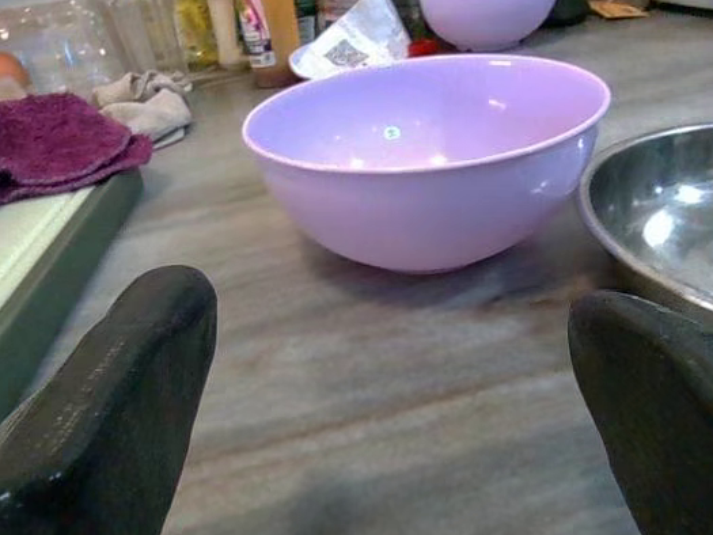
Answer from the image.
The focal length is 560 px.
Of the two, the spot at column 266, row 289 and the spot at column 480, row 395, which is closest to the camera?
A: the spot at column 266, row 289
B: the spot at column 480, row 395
B: the spot at column 480, row 395
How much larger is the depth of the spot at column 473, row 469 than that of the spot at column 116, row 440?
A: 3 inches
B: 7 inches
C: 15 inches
A: 3 inches
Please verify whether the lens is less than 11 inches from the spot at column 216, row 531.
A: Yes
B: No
A: Yes
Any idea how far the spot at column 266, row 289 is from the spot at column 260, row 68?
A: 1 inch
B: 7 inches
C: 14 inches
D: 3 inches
C: 14 inches
